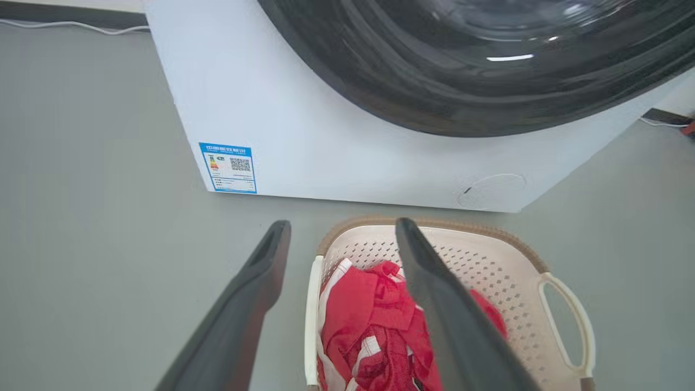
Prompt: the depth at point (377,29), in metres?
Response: Approximately 0.233 m.

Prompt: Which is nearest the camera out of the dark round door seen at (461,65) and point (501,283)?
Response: The dark round door seen at (461,65), by the look of it.

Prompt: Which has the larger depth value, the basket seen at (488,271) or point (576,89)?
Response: The basket seen at (488,271) is further.

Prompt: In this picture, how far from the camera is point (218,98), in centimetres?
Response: Approximately 31.2 cm.

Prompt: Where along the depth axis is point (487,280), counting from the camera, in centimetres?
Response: 38.8 cm.

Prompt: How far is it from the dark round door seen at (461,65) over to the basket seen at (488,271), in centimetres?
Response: That's roughly 28.2 cm.

